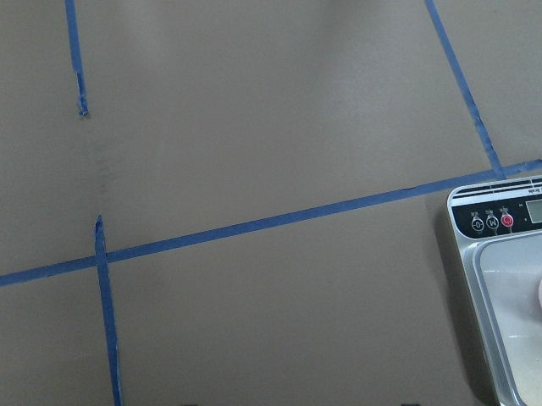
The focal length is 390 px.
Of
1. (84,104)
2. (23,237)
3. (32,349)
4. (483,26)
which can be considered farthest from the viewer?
(483,26)

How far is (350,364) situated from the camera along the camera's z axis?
1.153 ft

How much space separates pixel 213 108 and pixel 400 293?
0.855 feet

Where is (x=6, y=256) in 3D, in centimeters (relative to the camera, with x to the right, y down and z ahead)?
(-24.6, 4.8, 36.4)

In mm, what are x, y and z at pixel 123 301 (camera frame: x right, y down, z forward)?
(-135, 88, 358)

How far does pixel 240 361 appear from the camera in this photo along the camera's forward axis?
0.349 metres

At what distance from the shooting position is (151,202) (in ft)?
1.253

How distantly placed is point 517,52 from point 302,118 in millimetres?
259

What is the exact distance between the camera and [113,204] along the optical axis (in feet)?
1.248

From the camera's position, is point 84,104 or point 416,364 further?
point 84,104

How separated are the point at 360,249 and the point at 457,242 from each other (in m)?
0.088

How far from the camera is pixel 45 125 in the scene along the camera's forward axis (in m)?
0.398

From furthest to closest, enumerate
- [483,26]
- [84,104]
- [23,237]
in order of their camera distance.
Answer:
[483,26] > [84,104] > [23,237]

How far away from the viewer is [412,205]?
0.391 meters

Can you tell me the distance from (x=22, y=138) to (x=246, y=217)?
0.785 ft

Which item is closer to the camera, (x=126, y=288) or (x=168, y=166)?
(x=126, y=288)

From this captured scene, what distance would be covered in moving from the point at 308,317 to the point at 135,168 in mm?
220

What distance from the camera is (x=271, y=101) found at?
41.4cm

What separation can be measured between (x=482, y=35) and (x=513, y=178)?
16.9 centimetres

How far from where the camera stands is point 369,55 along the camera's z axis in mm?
432

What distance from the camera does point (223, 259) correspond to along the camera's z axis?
14.61 inches

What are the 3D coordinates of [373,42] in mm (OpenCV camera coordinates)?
(113, -180, 436)

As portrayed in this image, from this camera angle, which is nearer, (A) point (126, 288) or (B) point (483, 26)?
(A) point (126, 288)
